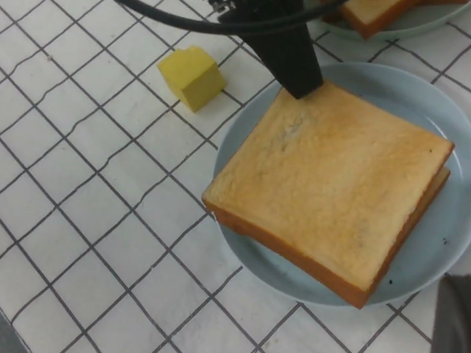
Question: Please work out how wide the toast located at [326, 185] is.
Answer: I'd say 0.123m.

Question: Tell me the distance between the toast located at [326, 185] and the yellow cube located at [190, 71].
Answer: Around 0.145m, point to point.

Question: Would a 0.08m slot accommodate the yellow cube widthwise? Reply YES or NO.
Answer: YES

Question: Check which of the yellow cube and the toast located at [326, 185] is farther from the camera.
Answer: It's the yellow cube.

